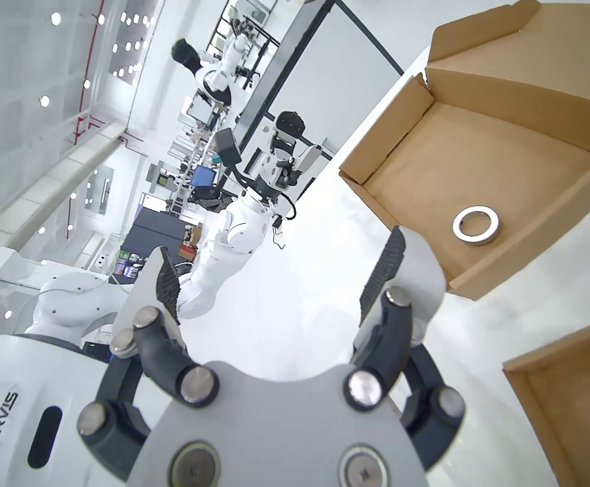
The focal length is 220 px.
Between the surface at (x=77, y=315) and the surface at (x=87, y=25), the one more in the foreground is the surface at (x=77, y=315).
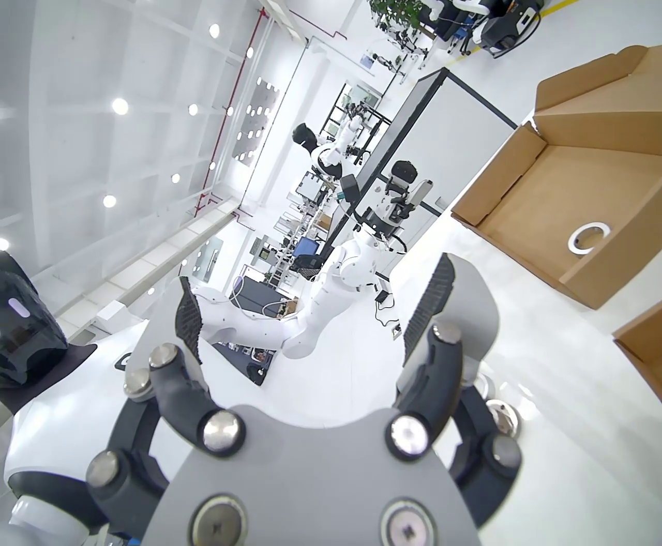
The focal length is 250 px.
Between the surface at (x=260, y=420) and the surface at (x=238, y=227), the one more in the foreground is the surface at (x=260, y=420).
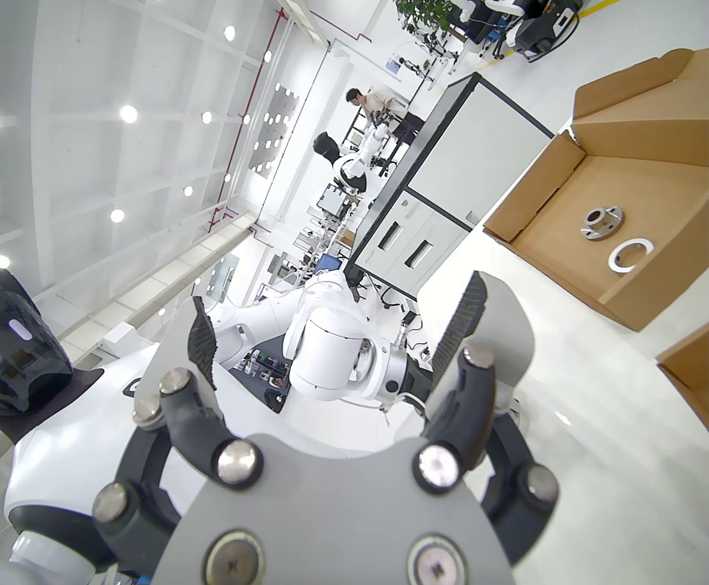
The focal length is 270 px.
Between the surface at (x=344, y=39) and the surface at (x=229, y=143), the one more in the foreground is the surface at (x=344, y=39).
